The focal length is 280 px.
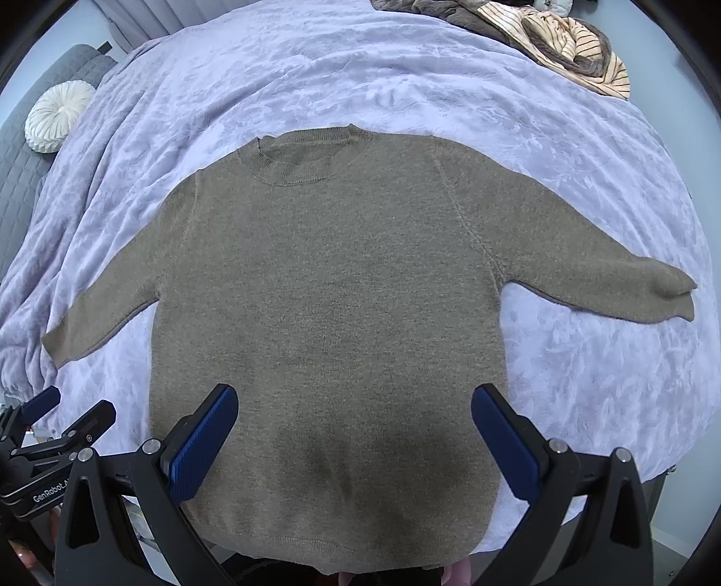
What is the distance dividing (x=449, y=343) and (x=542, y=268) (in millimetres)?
137

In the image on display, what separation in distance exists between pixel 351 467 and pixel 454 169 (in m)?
0.341

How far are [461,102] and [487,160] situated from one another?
118 millimetres

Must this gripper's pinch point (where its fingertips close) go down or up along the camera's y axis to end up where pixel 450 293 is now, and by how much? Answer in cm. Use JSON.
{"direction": "up", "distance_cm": 5.0}

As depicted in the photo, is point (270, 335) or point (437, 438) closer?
point (437, 438)

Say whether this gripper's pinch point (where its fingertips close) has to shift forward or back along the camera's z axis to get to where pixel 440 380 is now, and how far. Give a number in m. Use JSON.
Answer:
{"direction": "forward", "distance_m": 0.104}

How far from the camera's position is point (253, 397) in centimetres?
26.0

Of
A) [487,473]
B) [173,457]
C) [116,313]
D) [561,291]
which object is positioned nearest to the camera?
[173,457]

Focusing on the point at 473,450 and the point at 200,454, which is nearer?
the point at 200,454

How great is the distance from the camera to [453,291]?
25.3 centimetres

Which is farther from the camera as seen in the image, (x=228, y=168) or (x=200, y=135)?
(x=200, y=135)

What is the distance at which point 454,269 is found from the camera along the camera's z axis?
259 mm

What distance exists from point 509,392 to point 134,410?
457 millimetres

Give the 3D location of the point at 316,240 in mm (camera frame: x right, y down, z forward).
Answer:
(-40, -72, 292)

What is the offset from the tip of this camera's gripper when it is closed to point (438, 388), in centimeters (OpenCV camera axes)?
(7.5, 3.6, 10.3)

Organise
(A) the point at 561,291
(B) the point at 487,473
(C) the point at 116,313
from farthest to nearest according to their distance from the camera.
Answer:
(C) the point at 116,313 > (A) the point at 561,291 > (B) the point at 487,473

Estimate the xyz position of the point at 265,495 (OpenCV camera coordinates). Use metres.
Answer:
(-0.091, 0.196, 0.231)

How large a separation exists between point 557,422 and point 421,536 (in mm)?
178

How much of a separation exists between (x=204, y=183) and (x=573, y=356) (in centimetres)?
51.1

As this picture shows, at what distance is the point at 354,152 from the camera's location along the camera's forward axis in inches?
12.34

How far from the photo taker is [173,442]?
0.069 m

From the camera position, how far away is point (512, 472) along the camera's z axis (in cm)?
7.0

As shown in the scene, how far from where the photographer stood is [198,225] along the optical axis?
12.60 inches

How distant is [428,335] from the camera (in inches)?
9.67

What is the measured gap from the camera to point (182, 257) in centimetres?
31.3

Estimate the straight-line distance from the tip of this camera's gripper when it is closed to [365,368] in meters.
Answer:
0.122

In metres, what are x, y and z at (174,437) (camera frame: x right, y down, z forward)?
(-0.060, 0.044, 0.071)
